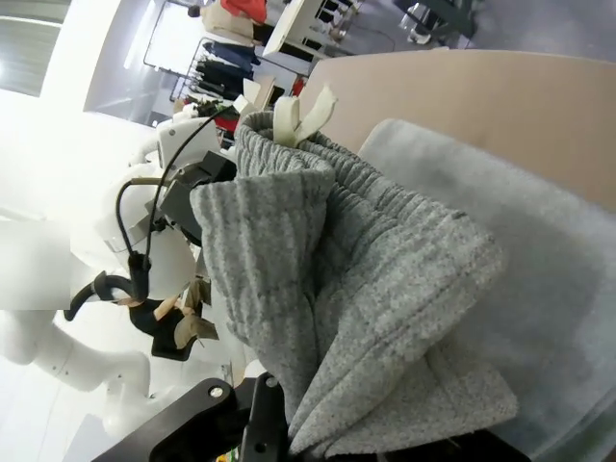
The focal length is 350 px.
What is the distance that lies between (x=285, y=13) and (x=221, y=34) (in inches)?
89.46

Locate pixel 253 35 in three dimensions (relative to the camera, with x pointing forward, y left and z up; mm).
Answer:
(3538, 642, 2391)

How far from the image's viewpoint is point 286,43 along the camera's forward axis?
1.51m

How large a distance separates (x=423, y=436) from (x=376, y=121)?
0.35 meters

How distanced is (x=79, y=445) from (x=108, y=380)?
16.18 inches

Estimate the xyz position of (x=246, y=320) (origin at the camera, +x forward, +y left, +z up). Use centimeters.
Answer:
(8.8, 1.6, -2.1)

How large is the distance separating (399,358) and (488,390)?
0.03m

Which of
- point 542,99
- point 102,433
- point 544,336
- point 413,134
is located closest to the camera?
point 544,336

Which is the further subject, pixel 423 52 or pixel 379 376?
pixel 423 52

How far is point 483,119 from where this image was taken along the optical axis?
0.22 metres

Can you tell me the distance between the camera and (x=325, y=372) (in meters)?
0.08

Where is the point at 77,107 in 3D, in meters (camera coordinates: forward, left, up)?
(3.050, 2.553, 1.472)

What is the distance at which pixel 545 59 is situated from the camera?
17.2 centimetres

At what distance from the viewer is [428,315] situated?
2.82 inches

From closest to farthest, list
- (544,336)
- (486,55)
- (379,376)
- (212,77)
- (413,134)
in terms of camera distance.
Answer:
1. (379,376)
2. (544,336)
3. (486,55)
4. (413,134)
5. (212,77)

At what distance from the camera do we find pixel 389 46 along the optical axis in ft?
7.44

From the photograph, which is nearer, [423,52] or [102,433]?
[423,52]

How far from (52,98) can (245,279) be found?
428.5cm

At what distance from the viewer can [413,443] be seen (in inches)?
2.67

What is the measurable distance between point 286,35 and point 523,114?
4.897 ft

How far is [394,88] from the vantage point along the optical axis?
0.35m

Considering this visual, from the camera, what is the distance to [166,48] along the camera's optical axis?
3.62 m
